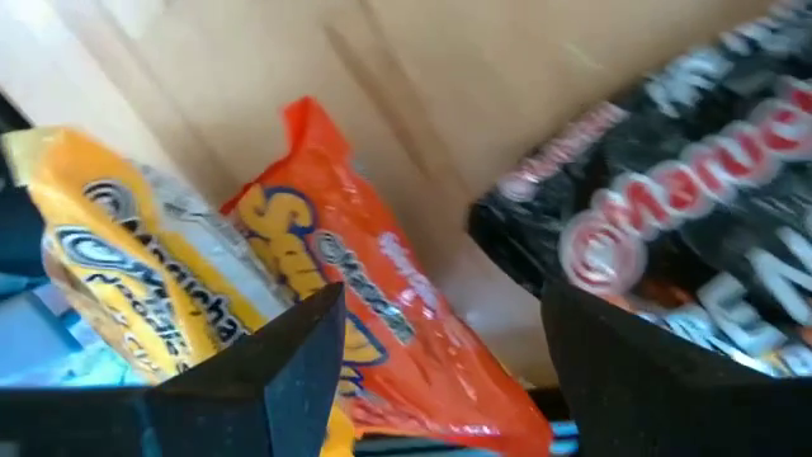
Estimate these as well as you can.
In gripper coordinates, the offset from the fingertips to the yellow Maruchan noodle packet at (156, 271) is 8 cm left, 1 cm up and 0 cm forward.
The red Maruchan packet at (426, 386) lies roughly 4 cm from the fingertips.
